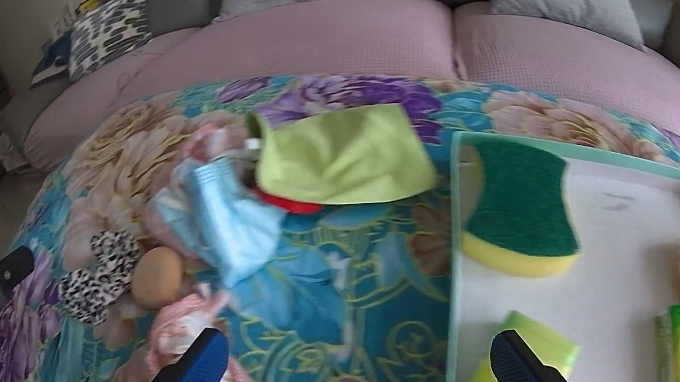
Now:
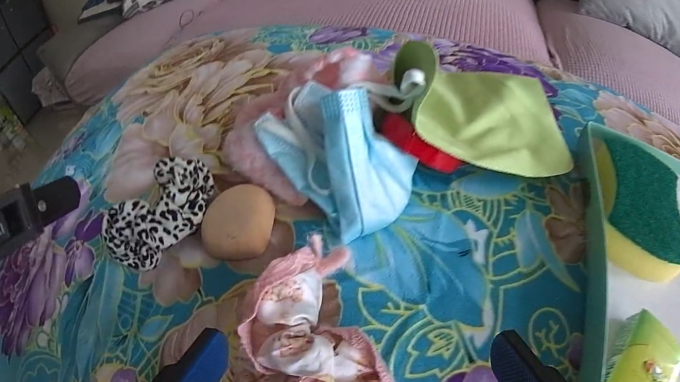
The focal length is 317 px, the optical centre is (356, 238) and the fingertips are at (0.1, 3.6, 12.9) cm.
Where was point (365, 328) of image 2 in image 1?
[249, 354]
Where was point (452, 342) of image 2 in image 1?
[319, 359]
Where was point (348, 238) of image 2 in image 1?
[230, 283]
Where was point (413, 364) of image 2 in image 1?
[287, 380]
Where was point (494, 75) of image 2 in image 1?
[368, 106]
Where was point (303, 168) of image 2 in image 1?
[193, 230]
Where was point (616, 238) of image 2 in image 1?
[476, 244]
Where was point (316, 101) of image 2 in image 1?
[184, 178]
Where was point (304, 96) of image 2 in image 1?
[182, 172]
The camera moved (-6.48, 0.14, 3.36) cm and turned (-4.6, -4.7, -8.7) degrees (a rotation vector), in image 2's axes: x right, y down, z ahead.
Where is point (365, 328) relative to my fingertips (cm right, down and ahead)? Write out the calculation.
In image 1: (249, 354)
Lens distortion: too large to triangulate
Depth: about 15.6 cm
Right of the camera: about 0.4 cm
Down from the camera: about 4.6 cm
Offset = (right, down, depth) - fingertips = (0.4, 4.6, 15.6) - (0.1, 3.6, 12.9) = (0.3, 1.0, 2.7) cm
Between the fingers? no
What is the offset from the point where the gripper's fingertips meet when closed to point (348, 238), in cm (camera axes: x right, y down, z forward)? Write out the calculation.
In image 1: (230, 283)
Lens distortion: too large to triangulate
Depth: about 17.2 cm
Right of the camera = (x - centre x) * depth / focal length = (348 - 356) * 17.2 / 317 = -0.4 cm
Down from the camera = (y - centre y) * depth / focal length = (238 - 238) * 17.2 / 317 = 0.0 cm
Offset = (right, down, depth) - fingertips = (-0.4, 0.0, 17.2) - (0.1, 3.6, 12.9) = (-0.5, -3.6, 4.3) cm
Between the fingers? no
